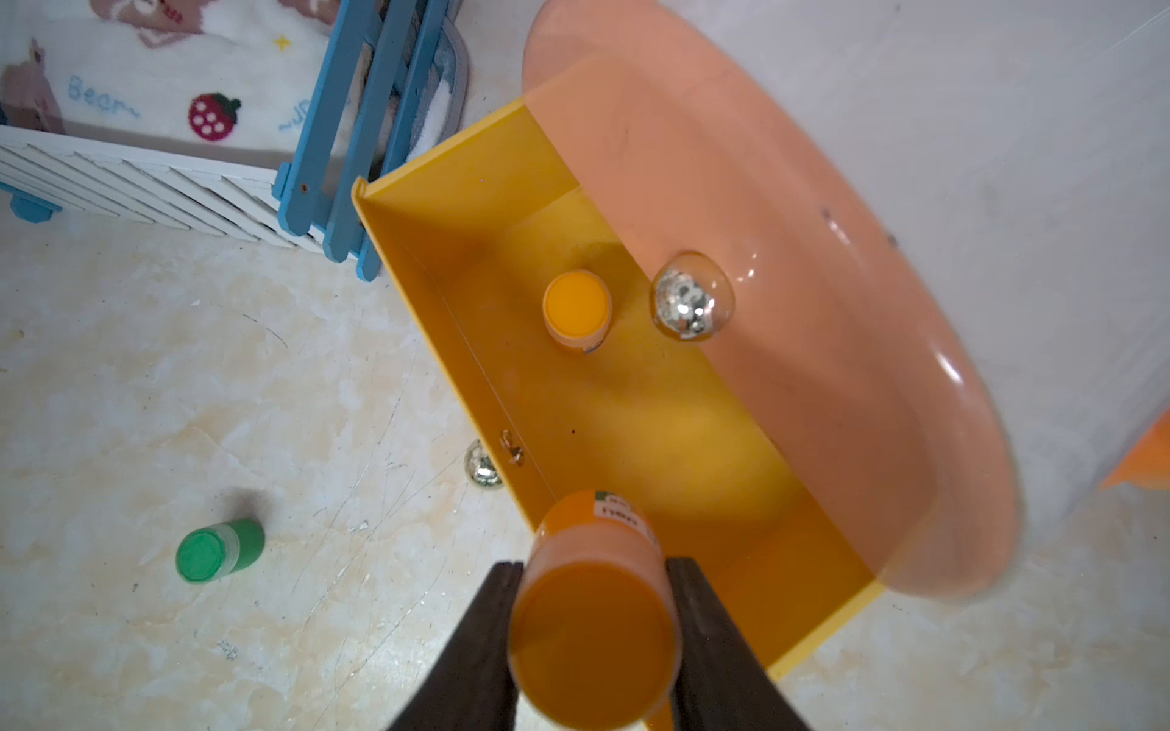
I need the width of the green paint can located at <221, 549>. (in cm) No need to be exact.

3

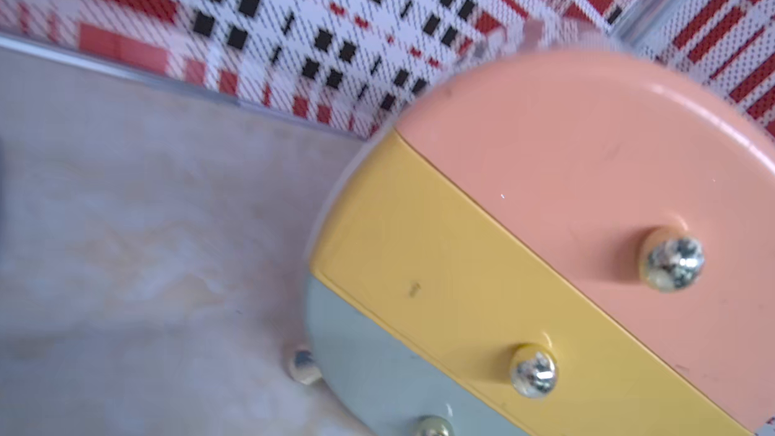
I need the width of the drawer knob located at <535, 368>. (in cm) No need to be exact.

2

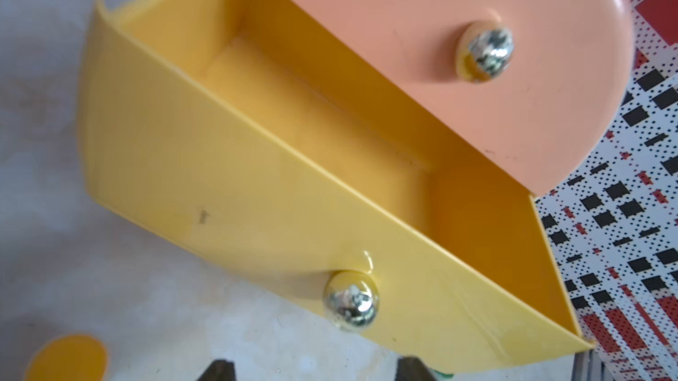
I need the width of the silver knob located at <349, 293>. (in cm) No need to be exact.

2

